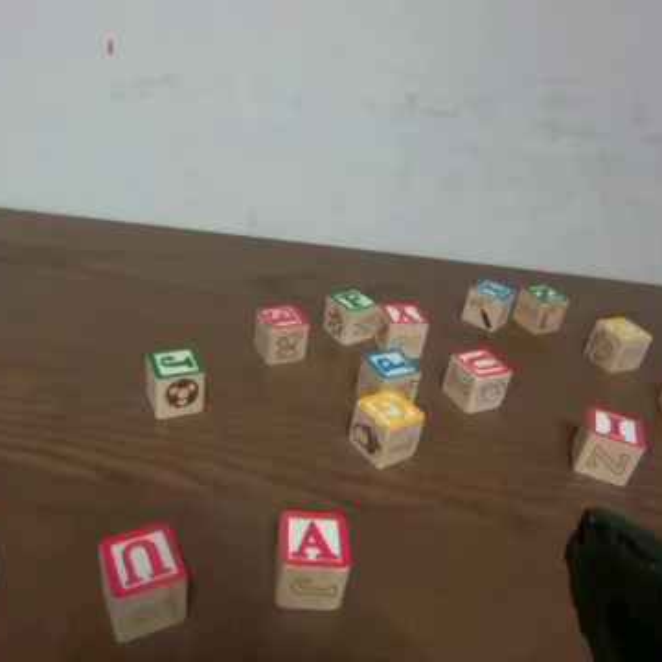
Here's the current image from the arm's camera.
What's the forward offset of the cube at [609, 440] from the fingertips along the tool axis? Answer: 21.1cm from the fingertips.
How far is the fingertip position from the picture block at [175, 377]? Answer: 26.8cm, roughly.
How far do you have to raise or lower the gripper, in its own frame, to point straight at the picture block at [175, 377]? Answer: You'd move 11.0cm down.
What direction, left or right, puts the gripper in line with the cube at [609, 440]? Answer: Right, that's it.
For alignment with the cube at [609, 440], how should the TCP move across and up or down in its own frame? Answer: It's 19.3cm right and 13.6cm down in the gripper's frame.
